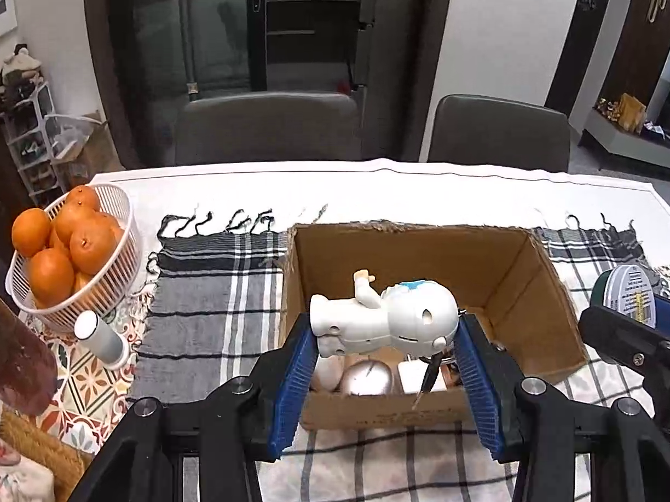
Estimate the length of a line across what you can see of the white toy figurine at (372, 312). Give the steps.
Physical size ≈ 4.8 cm
Endpoints: (310, 313), (457, 312)
Apparent size = √((457 − 310)² + (313 − 312)²) = 147 px
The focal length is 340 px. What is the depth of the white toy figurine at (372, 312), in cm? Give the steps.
Depth = focal length × physical size / apparent size = 340 × 4.8 / 147 = 11.1 cm
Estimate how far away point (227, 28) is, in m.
1.111
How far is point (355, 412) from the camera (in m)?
0.231
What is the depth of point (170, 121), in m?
1.371
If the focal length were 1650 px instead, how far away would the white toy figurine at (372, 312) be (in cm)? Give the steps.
Depth = focal length × physical size / apparent size = 1650 × 4.8 / 147 = 53.9 cm
